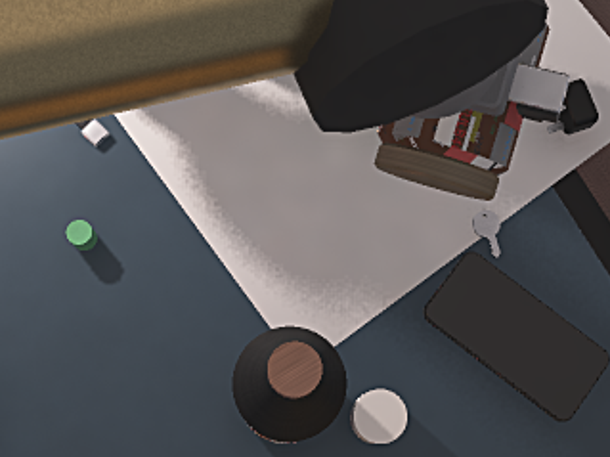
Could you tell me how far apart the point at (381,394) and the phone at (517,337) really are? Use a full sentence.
A string stretched from the point at (381,394) to the phone at (517,337) would measure 135 mm.
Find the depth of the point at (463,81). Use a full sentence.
The point at (463,81) appears at a camera distance of 357 mm.
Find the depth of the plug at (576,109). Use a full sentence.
The z-distance from the camera to the plug at (576,109) is 850 mm.
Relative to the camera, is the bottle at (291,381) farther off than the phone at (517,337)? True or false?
False.
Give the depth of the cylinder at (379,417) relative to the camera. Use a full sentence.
The image puts the cylinder at (379,417) at a depth of 782 mm.
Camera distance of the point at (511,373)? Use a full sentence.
The distance between the camera and the point at (511,373) comes out to 819 mm.
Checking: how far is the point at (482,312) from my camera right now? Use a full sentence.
The point at (482,312) lies at roughly 830 mm from the camera.
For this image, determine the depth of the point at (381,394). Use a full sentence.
The point at (381,394) is at a depth of 786 mm.
